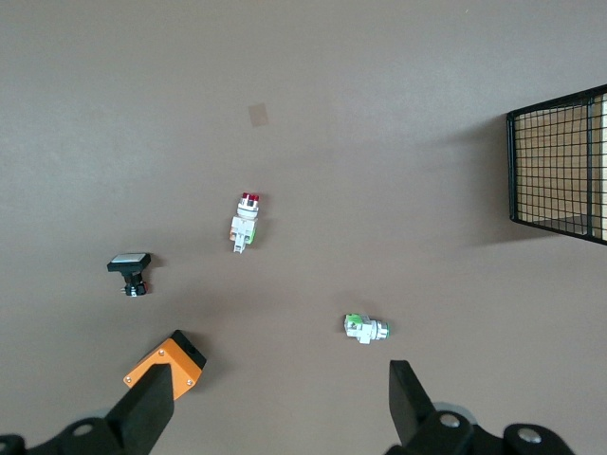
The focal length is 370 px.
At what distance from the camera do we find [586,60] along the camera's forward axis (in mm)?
501

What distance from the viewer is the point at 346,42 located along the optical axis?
49.5 cm

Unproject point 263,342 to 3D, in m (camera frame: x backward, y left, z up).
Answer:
(-0.576, 0.068, -0.174)

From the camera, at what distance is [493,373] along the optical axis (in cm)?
58.8

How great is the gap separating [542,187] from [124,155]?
23.51 inches

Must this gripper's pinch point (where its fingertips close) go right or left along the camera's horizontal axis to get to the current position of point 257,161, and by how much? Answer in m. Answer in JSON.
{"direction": "left", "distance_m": 0.059}

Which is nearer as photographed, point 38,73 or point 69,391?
point 38,73

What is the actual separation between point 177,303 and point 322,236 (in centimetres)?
24.6

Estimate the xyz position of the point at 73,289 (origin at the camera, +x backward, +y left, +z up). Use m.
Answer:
(-0.558, 0.357, -0.089)

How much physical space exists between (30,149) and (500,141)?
66.9cm

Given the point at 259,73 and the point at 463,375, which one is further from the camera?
the point at 463,375

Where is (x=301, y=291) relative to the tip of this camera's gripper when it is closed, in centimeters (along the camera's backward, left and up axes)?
(-39.7, -0.2, -2.9)

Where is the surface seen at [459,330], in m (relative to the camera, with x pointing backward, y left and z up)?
(-0.574, -0.240, -0.155)

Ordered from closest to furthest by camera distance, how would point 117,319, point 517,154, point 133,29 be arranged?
point 133,29, point 517,154, point 117,319

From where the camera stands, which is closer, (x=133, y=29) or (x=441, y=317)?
(x=133, y=29)

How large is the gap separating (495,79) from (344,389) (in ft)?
1.689

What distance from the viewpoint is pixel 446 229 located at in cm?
54.4

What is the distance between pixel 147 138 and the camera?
20.36 inches

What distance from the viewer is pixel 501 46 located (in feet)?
1.631

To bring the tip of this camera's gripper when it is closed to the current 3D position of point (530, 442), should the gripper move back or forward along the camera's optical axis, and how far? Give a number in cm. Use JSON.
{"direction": "back", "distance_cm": 7.2}

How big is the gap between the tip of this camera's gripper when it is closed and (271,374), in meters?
0.456

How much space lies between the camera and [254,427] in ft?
1.983

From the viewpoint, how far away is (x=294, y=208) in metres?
0.537

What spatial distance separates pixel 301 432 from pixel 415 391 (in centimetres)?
56.2

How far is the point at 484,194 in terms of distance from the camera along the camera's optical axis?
0.535 metres

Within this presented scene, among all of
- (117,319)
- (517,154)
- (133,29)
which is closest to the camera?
(133,29)

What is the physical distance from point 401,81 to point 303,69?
13.7 centimetres
